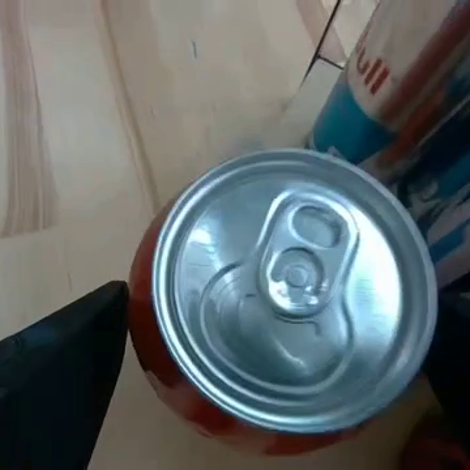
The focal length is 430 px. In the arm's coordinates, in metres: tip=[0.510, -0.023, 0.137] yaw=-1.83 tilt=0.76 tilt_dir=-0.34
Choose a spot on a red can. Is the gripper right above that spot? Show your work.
Red can: pixel (293, 307)
Where the gripper would land: (277, 303)
Gap right in the image ~ -0.003 m
Gap up in the image ~ -0.008 m
Image right, in the arm's axes = (cos(yaw), sin(yaw)) = (cos(-1.83), sin(-1.83)) = (-0.256, -0.967)
Image up, in the arm's axes = (-sin(yaw), cos(yaw)) = (0.967, -0.256)
Move = gap right * image right + gap up * image up = -0.003 * (-0.256, -0.967) + (-0.008) * (0.967, -0.256) = (-0.007, 0.005) m
Goal = tip + move = (0.510, -0.023) + (-0.007, 0.005) = (0.503, -0.018) m
Length of the move = sqrt((-0.007)**2 + 0.005**2) = 0.009 m
Lined up (within 0.02 m)? 0.009 < 0.02, so yes
